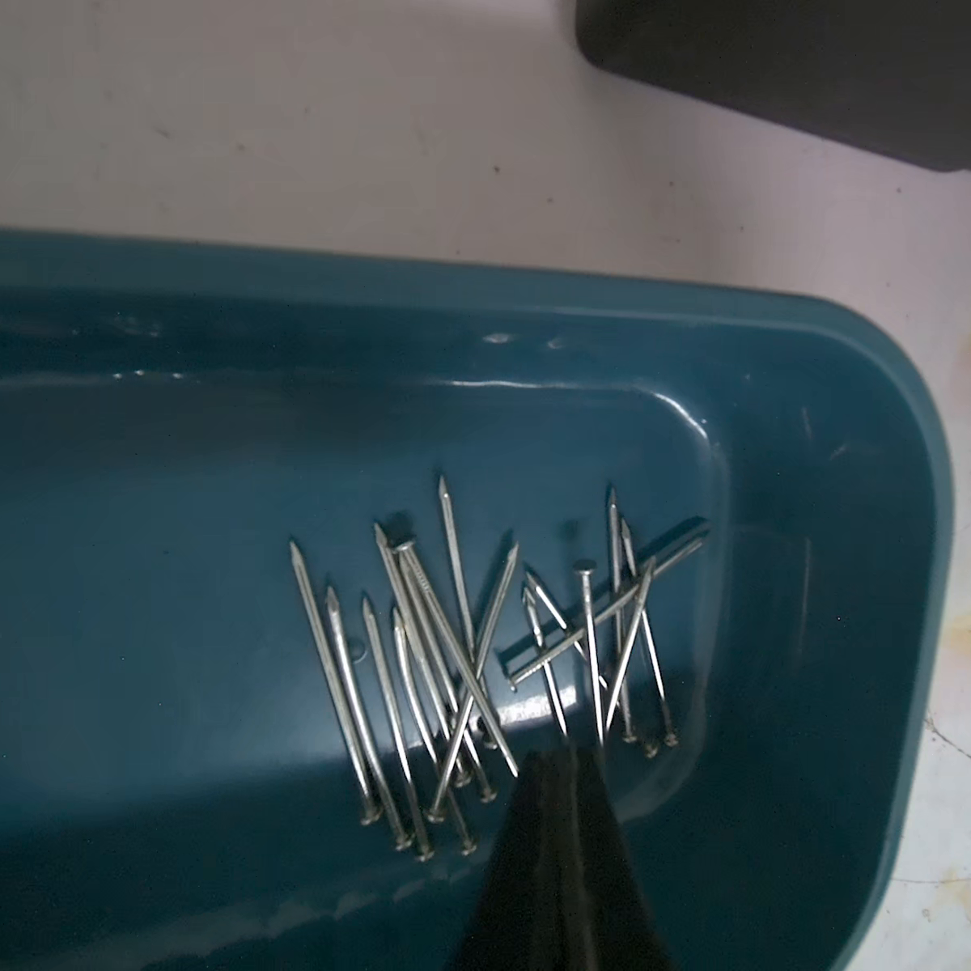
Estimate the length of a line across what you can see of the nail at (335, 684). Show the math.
Real size: about 7.3 cm
Endpoints: (299, 547), (372, 822)
Size in pixels = sqrt((372 - 299)^2 + (822 - 547)^2) = 285 px
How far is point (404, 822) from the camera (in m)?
0.15
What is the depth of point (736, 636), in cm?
16.9
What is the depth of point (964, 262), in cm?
18.6
